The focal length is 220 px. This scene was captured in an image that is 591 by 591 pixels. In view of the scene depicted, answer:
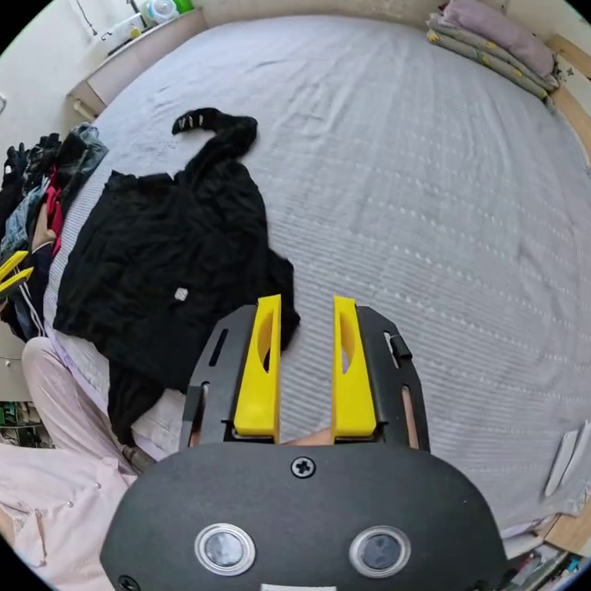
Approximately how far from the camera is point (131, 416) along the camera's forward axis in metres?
0.280

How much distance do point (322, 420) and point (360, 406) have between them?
9.31 inches

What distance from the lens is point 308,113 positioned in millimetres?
388

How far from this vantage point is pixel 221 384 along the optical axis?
71mm

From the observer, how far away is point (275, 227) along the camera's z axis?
0.334 metres

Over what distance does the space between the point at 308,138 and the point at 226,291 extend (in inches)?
13.17

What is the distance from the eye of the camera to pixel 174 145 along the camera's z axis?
428mm

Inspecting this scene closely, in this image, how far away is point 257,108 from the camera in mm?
415

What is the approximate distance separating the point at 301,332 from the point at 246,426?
23.4cm

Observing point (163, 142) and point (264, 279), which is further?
point (163, 142)

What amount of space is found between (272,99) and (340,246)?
451mm

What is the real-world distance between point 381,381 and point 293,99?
610mm

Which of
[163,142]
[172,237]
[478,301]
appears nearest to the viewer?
[478,301]

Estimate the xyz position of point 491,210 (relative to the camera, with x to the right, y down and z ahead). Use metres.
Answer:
(0.361, -0.158, 0.284)

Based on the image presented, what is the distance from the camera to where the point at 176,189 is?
0.371m

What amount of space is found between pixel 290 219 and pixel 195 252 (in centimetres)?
16.2

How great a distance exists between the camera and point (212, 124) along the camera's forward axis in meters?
0.411

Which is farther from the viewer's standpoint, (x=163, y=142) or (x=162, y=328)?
(x=163, y=142)

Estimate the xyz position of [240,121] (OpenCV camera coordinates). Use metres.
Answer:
(-0.124, -0.376, 0.379)

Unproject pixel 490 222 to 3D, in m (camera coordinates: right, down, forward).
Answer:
(0.346, -0.131, 0.280)

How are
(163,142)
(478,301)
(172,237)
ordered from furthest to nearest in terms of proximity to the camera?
(163,142) → (172,237) → (478,301)

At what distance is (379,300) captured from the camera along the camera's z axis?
284 mm
